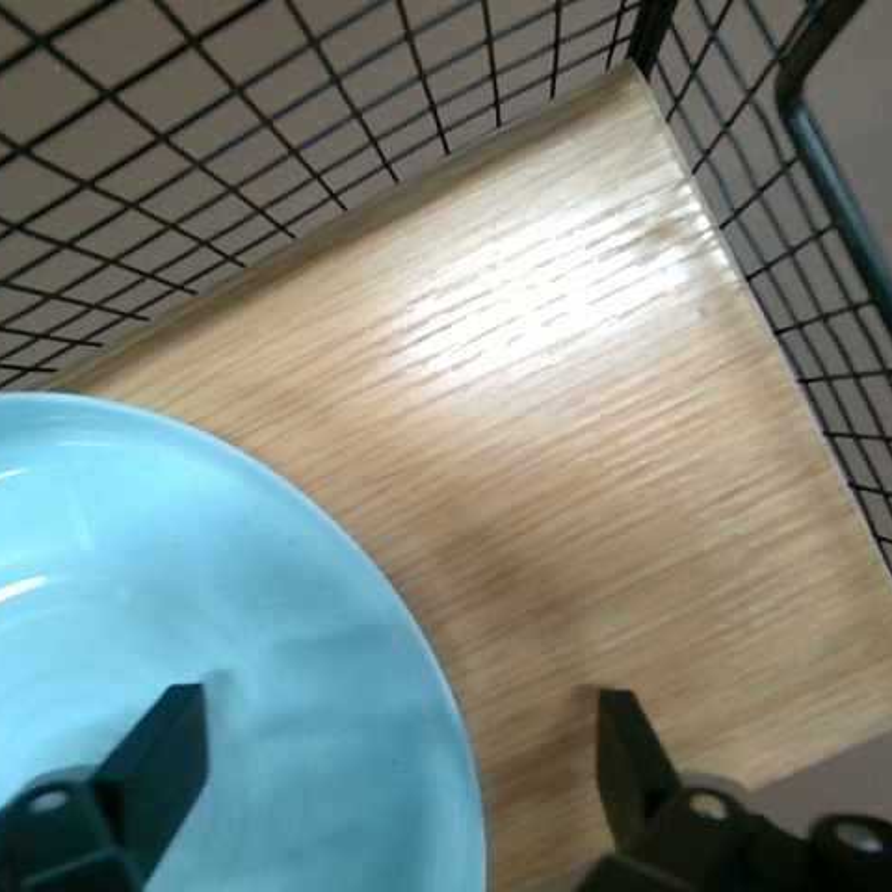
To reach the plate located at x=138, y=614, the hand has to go left.
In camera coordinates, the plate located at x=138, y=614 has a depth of 6.2 in.
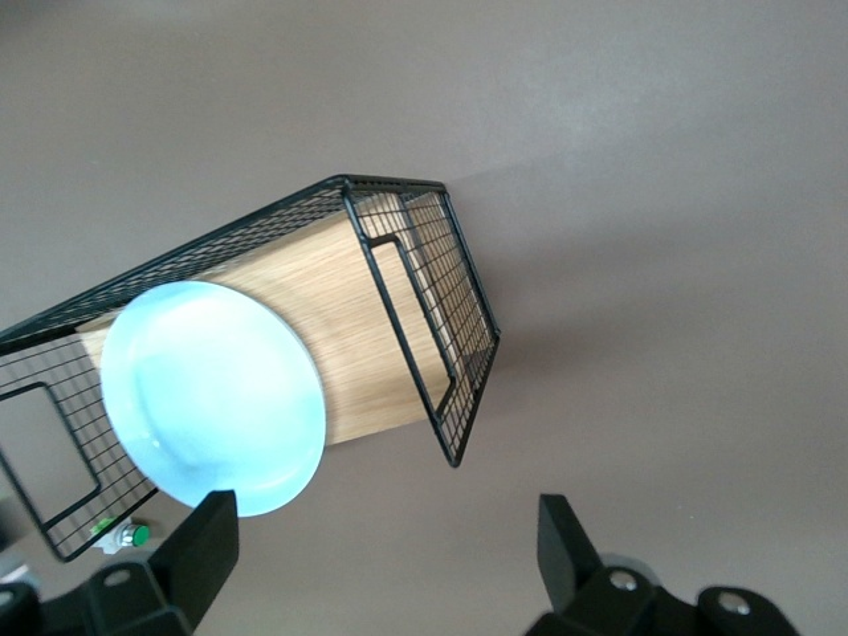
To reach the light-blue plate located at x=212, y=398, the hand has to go left.
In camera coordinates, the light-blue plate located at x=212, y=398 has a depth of 15.4 in.
